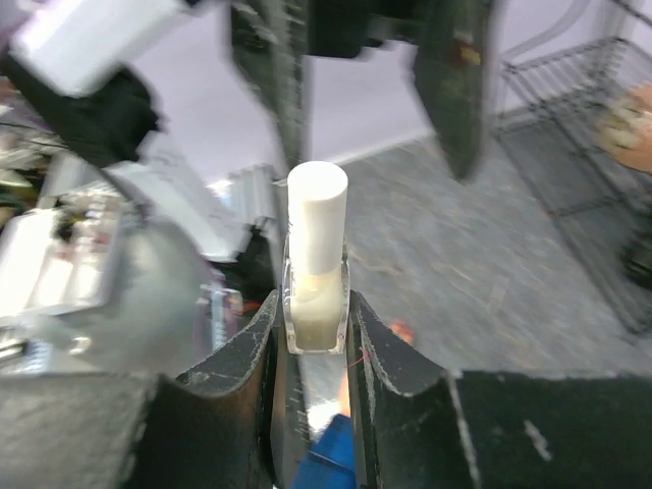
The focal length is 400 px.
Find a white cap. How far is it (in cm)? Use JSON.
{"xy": [318, 183], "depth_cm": 10.0}
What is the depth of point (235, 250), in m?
0.56
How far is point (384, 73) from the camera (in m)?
0.76
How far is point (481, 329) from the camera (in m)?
0.57
